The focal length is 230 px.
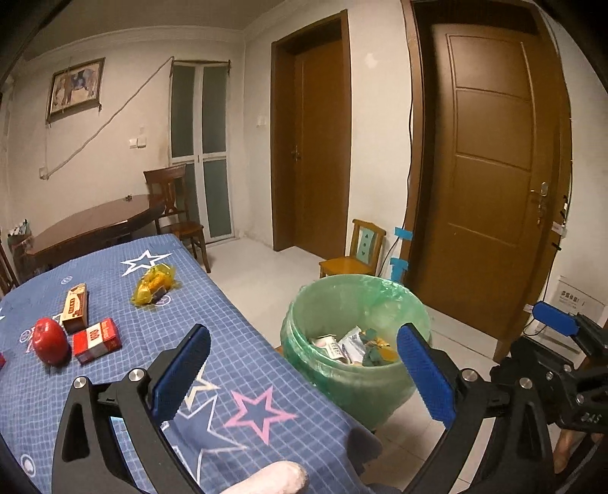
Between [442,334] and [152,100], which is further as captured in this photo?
[152,100]

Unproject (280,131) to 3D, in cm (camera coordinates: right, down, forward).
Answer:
(-20.6, -112.6, 185.3)

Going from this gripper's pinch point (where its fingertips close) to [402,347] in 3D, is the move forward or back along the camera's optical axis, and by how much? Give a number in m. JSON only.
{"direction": "back", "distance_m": 0.035}

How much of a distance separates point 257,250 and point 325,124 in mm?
1365

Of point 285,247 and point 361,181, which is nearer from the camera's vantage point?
point 361,181

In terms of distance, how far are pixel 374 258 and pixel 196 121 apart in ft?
6.959

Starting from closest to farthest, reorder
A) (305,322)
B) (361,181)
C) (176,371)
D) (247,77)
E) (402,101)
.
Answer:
(176,371) < (305,322) < (402,101) < (361,181) < (247,77)

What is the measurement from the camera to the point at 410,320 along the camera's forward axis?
371mm

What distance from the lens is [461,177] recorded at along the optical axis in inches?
41.10

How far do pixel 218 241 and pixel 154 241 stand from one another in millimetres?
2014

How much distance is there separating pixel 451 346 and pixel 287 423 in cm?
129.4

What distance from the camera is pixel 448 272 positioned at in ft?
4.124

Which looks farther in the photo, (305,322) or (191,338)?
(305,322)

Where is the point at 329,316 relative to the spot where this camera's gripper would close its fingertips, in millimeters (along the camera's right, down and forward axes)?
(51, 79, 314)

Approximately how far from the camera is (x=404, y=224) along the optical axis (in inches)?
47.66

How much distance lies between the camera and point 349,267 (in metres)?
1.398

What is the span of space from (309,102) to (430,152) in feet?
3.774

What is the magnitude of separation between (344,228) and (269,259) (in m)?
0.827

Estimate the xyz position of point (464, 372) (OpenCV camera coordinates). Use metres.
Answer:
(0.056, 0.040, 0.061)

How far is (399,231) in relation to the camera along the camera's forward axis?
1229 millimetres

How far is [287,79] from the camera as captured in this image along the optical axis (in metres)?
1.668

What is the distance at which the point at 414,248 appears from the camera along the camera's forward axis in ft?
4.136

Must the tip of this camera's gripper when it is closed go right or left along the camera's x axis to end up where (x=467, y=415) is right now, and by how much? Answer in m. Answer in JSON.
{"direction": "right", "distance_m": 0.047}

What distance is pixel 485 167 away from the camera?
35.94 inches

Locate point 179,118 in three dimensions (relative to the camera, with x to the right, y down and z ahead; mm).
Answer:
(-1222, -1370, 1749)

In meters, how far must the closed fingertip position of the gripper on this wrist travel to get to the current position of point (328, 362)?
0.161

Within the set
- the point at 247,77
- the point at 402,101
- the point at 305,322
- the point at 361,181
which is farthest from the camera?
the point at 247,77
